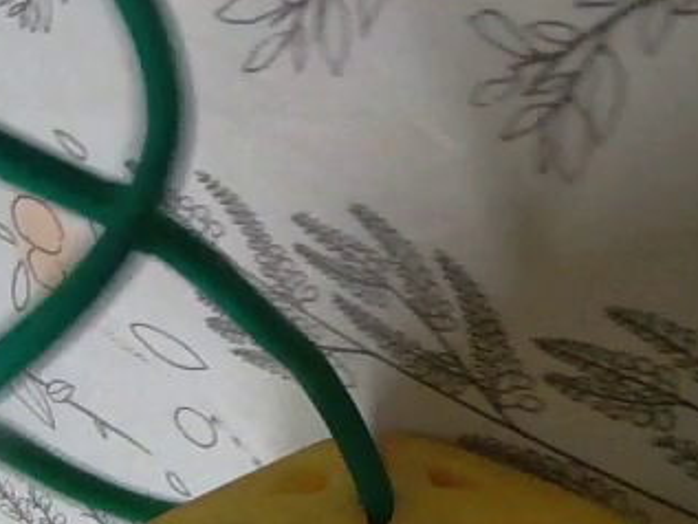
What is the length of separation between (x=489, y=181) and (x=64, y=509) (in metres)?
0.09

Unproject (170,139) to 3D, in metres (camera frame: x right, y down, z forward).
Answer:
(-0.019, -0.013, 0.091)

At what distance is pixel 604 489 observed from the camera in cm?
8.3

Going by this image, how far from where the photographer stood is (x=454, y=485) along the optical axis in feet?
0.27

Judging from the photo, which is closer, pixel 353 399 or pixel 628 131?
pixel 628 131

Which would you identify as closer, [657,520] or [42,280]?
[657,520]

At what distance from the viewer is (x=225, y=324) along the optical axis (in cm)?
9.9

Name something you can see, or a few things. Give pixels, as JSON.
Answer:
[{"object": "thin green cable", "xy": [126, 205]}]

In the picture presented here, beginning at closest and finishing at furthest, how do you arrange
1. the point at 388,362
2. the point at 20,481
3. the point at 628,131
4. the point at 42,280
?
the point at 628,131
the point at 388,362
the point at 42,280
the point at 20,481

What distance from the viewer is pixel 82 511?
5.24 inches

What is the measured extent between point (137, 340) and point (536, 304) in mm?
53

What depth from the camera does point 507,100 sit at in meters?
0.07

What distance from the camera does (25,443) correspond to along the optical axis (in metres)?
0.13

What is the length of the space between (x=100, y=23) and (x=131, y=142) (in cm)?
1.3

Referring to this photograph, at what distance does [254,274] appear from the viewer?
9.4cm

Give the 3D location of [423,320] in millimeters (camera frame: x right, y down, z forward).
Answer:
(7, 6, 85)

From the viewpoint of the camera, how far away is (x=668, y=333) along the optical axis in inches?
2.85

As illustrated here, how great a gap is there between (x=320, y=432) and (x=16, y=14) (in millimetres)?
58
